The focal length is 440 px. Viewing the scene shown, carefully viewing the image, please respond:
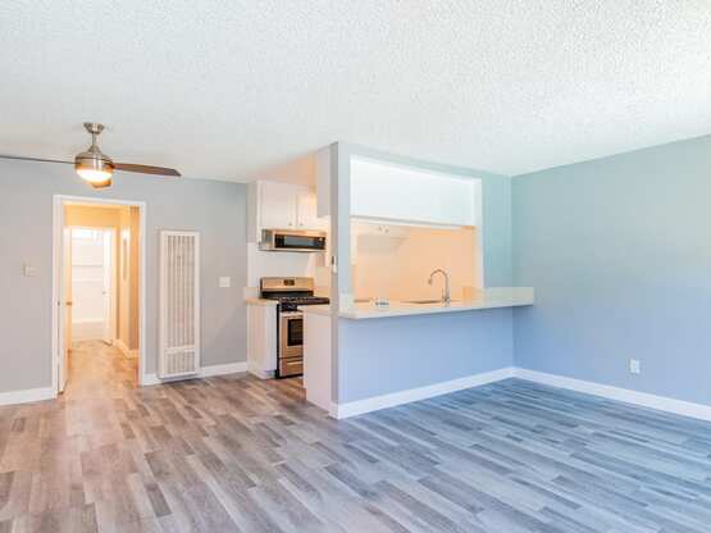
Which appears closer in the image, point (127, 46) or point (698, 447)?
point (127, 46)

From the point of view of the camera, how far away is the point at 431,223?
14.8ft

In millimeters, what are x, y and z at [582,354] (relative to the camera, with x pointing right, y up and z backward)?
(2302, -889, -4361)

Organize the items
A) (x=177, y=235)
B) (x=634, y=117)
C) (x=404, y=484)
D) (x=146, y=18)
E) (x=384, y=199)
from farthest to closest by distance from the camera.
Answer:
(x=177, y=235), (x=384, y=199), (x=634, y=117), (x=404, y=484), (x=146, y=18)

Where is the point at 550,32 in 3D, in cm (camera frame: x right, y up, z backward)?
(89, 107, -198)

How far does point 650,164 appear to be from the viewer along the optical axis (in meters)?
3.81

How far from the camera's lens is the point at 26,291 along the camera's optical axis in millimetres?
4415

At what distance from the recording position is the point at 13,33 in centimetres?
208

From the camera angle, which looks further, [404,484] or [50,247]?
[50,247]

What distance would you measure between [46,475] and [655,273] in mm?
4812

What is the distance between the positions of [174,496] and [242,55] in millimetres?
2385

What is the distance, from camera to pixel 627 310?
13.1 feet

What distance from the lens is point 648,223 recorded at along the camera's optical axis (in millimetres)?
3832

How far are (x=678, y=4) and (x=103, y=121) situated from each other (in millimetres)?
3480

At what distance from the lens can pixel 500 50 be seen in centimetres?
214

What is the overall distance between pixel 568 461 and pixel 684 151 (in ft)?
9.07

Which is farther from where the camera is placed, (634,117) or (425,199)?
(425,199)

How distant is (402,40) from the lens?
2.08 m

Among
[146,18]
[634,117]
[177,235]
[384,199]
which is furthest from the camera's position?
[177,235]

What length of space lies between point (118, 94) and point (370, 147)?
76.2 inches

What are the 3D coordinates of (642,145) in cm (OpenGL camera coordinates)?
(252, 106, -376)

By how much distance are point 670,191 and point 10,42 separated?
463 cm

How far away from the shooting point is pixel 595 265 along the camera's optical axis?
13.9 ft
